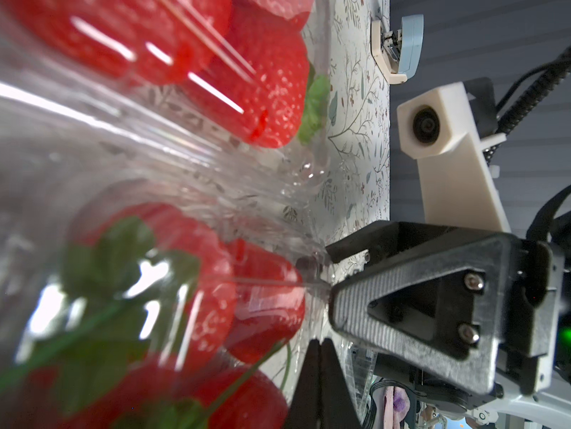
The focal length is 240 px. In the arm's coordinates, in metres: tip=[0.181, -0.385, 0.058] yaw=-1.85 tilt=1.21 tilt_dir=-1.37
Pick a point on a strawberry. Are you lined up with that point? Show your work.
Strawberry: at (256, 103)
Where the gripper would land, going straight down: (232, 329)
Gap right in the image ≈ -0.018 m (measured in the arm's xy plane; from this camera angle, the point appears right of the landing spot)
Gap up in the image ≈ 0.086 m
Image right, in the arm's axes = (cos(yaw), sin(yaw)) = (cos(-1.85), sin(-1.85)) = (-0.276, -0.961)
Image up, in the arm's axes = (-sin(yaw), cos(yaw)) = (0.961, -0.276)
Move = gap right × image right + gap up × image up = -0.018 × (-0.276, -0.961) + 0.086 × (0.961, -0.276) = (0.088, -0.006) m
Target = tip + move = (0.181, -0.385) + (0.088, -0.006) = (0.269, -0.391) m
Distance to move = √(0.088² + (-0.006)²) = 0.088 m
Lined up (within 0.02 m)? 0.088 ≥ 0.02, so no
